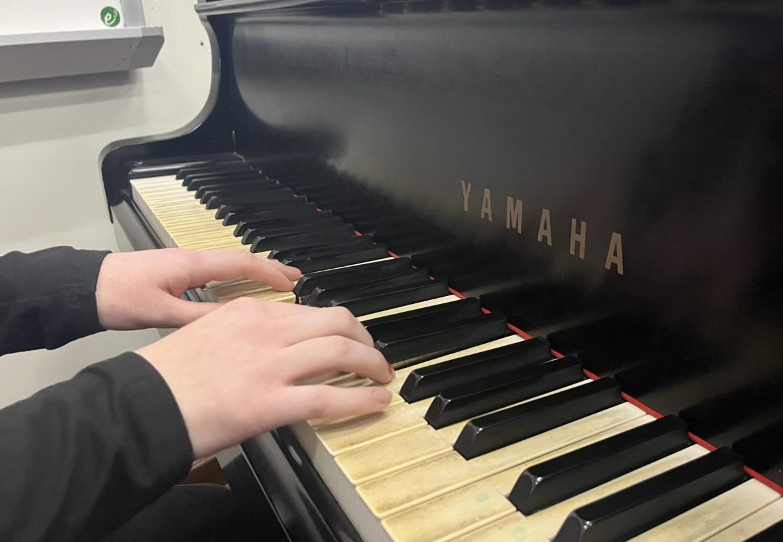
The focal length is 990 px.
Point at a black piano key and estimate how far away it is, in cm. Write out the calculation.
Pixel: (598, 464)
Opposite edges: (509, 499), (686, 427)
Size in the image = √((686 − 509)² + (499 − 427)²) = 191 px
Actual size ≈ 8.5 cm
Distance = focal length × actual size / size in the image = 990 × 8.5 / 191 = 44.1 cm
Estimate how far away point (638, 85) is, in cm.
47.2
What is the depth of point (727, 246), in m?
0.443
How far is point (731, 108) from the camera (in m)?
0.431
